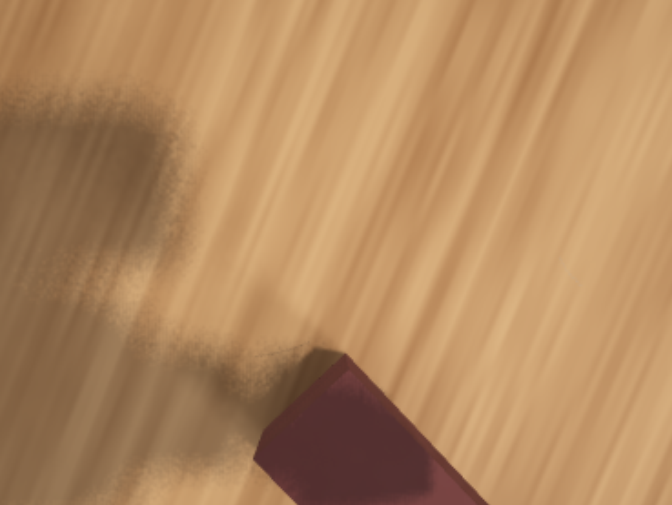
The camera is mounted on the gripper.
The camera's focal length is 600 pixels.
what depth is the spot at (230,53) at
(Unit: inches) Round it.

6 in.

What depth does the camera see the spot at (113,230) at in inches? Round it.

6 in.

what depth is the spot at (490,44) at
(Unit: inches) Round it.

6 in.

